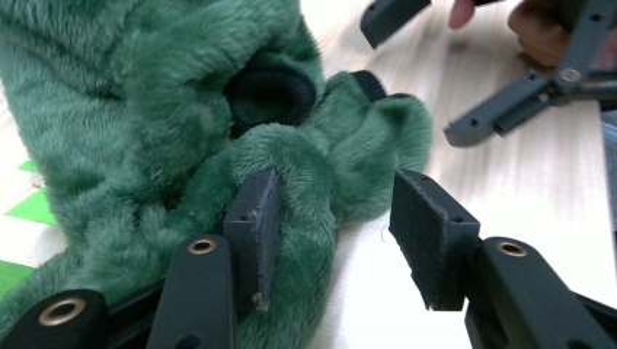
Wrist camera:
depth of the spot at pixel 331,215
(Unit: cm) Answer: 11.9 cm
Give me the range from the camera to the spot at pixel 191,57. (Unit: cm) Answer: 10.3 cm
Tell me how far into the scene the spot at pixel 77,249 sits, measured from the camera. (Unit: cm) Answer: 9.9 cm
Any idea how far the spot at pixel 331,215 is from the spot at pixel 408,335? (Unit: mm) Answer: 58 mm
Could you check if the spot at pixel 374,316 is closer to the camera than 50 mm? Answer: no
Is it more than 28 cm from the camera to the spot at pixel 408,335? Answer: no
